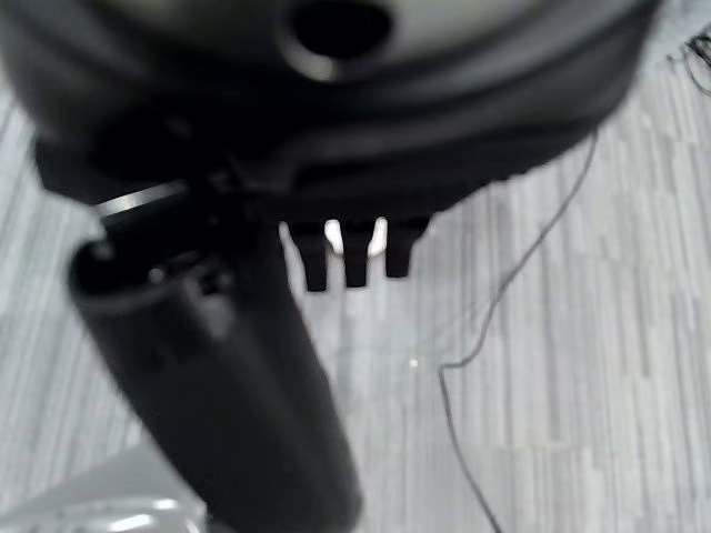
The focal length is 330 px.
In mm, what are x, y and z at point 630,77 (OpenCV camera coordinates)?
(47, -34, 57)

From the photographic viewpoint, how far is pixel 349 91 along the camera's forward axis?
0.043m

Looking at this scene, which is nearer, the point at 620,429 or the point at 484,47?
the point at 484,47

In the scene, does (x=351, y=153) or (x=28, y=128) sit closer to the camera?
(x=351, y=153)

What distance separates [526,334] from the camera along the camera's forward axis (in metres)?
0.820

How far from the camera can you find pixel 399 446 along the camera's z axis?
68.7 centimetres

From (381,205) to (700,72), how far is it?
6.114 feet

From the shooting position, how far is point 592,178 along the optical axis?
959mm

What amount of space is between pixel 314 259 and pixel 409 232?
0.034 m

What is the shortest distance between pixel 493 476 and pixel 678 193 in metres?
1.035

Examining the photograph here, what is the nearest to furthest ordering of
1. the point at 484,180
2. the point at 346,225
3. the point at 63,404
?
the point at 484,180 → the point at 346,225 → the point at 63,404

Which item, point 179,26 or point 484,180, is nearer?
point 179,26

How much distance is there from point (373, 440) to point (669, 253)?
39.86 inches

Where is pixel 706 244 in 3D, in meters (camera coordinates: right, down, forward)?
(1.084, -0.103, 1.023)

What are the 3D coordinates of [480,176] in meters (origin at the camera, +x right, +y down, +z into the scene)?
(0.021, -0.017, 0.055)

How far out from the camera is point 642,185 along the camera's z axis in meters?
1.002

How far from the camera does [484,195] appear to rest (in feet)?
2.825

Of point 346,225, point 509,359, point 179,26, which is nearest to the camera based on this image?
point 179,26

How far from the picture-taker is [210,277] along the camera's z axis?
63mm

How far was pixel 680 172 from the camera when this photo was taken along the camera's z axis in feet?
3.467

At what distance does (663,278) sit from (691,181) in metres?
0.384

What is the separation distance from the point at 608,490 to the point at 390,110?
3.604ft

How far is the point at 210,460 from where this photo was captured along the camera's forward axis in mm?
70
